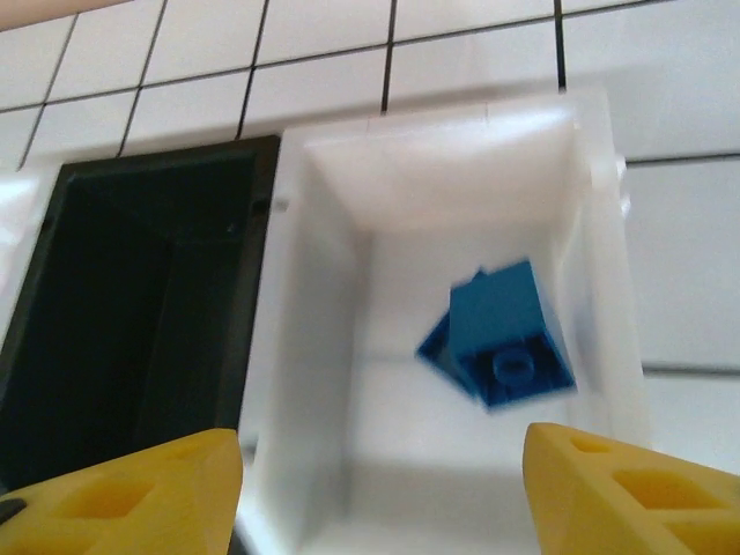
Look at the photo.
For this image, determine the depth of the spot at pixel (408, 139). Estimated at 0.172 meters.
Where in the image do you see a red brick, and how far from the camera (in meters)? I don't see a red brick.
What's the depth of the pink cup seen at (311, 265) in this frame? I can't answer that: there isn't a pink cup in the photo.
how far is it the white tray seen at (313, 348) to the spot at pixel (674, 16) 0.254 meters or so.
Find a blurred blue brick and give the pixel. (503, 335)
